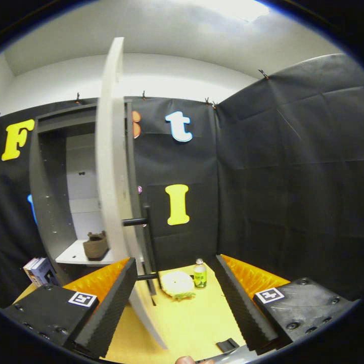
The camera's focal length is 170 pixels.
From this vantage point, how far off is the surface at 208,250? (Unit: inches) Answer in a sentence. I'd say 45.5 inches.
From this vantage point, how far off is the white shelf at 72,255? (Unit: inches) Answer in a sentence. I'd say 18.6 inches.
From this vantage point, how far off is the brown shoe at 96,246? (Unit: inches) Answer in a sentence. I'd say 18.9 inches.
